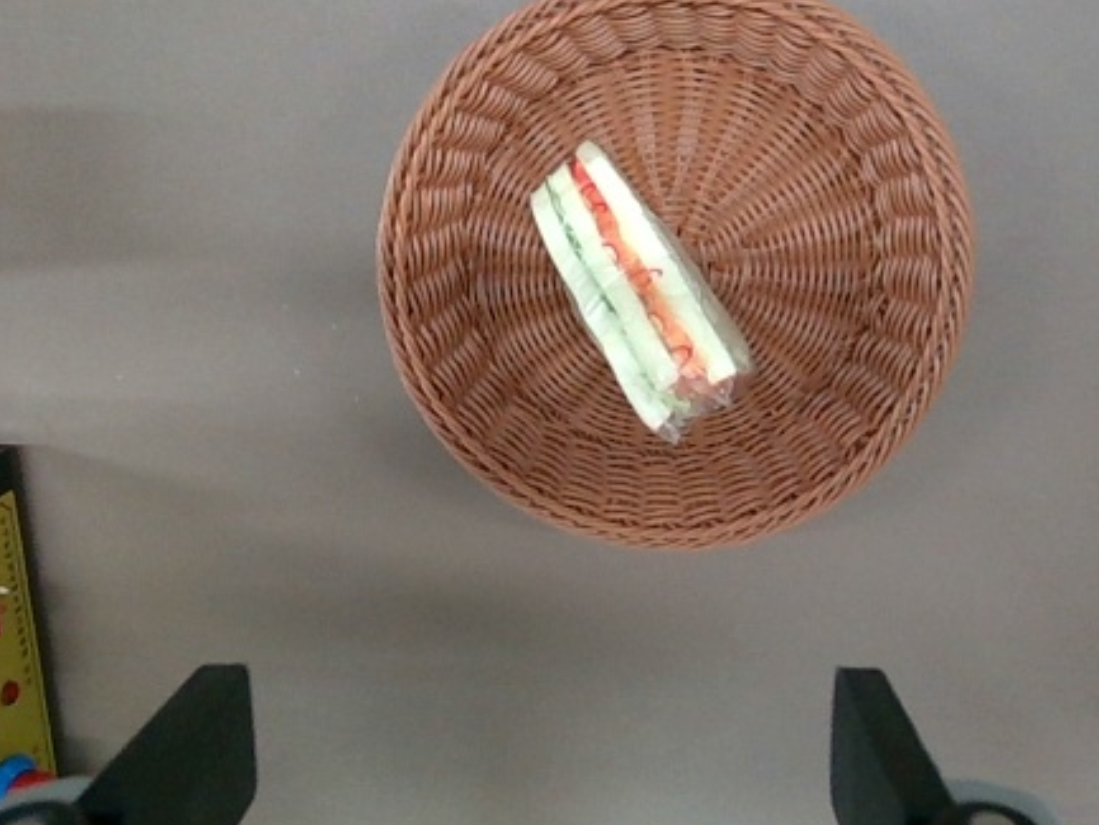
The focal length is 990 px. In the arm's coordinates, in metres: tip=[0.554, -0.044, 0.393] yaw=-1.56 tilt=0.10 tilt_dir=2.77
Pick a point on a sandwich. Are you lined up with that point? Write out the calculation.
Sandwich: pixel (640, 295)
Spot straight below the gripper: (615, 316)
Gap right in the image ≈ 0.011 m
Gap up in the image ≈ 0.009 m
Image right, in the arm's axes = (cos(yaw), sin(yaw)) = (cos(-1.56), sin(-1.56)) = (0.011, -1.000)
Image up, in the arm's axes = (-sin(yaw), cos(yaw)) = (1.000, 0.011)
Move = gap right × image right + gap up × image up = 0.011 × (0.011, -1.000) + 0.009 × (1.000, 0.011) = (0.009, -0.011) m
Goal = tip + move = (0.554, -0.044) + (0.009, -0.011) = (0.563, -0.055) m
Distance to move = √(0.009² + (-0.011)²) = 0.014 m
Lined up (within 0.02 m)? 0.014 < 0.02, so yes
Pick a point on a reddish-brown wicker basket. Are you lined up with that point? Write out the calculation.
Reddish-brown wicker basket: pixel (846, 125)
Spot straight below the gripper: (615, 316)
Gap right in the image ≈ 0.116 m
Gap up in the image ≈ 0.083 m
Image right, in the arm's axes = (cos(yaw), sin(yaw)) = (cos(-1.56), sin(-1.56)) = (0.011, -1.000)
Image up, in the arm's axes = (-sin(yaw), cos(yaw)) = (1.000, 0.011)
Move = gap right × image right + gap up × image up = 0.116 × (0.011, -1.000) + 0.083 × (1.000, 0.011) = (0.084, -0.115) m
Goal = tip + move = (0.554, -0.044) + (0.084, -0.115) = (0.638, -0.159) m
Distance to move = √(0.084² + (-0.115)²) = 0.142 m
Lined up (within 0.02 m)? 0.142 ≥ 0.02, so no
